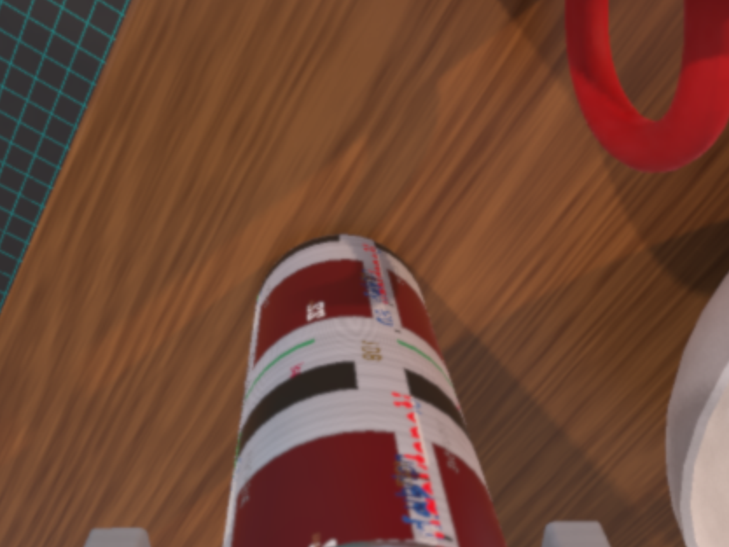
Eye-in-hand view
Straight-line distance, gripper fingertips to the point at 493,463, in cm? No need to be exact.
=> About 15 centimeters straight-line.
